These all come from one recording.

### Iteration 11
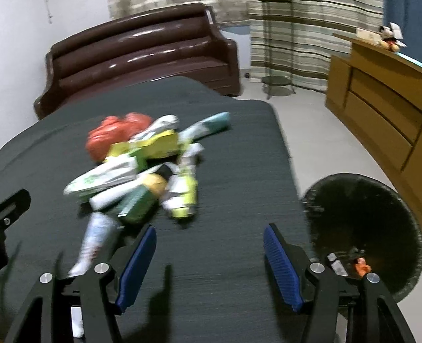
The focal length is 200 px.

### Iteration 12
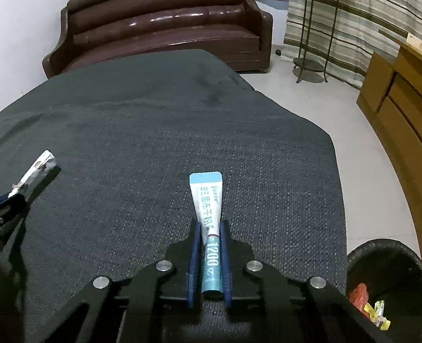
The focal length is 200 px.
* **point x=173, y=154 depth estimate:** 170 millimetres.
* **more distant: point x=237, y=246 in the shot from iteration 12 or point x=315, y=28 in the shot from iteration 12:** Point x=315, y=28 in the shot from iteration 12.
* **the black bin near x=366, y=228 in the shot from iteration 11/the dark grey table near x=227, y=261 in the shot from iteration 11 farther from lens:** The black bin.
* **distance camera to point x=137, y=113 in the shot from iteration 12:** 214 millimetres.
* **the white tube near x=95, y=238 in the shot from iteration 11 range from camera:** 123 millimetres.
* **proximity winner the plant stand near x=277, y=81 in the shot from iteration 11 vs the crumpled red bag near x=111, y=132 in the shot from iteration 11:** The crumpled red bag.
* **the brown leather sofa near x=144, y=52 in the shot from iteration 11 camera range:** 1726 millimetres.
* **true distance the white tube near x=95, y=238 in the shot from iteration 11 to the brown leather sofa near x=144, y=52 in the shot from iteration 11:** 2110 millimetres.
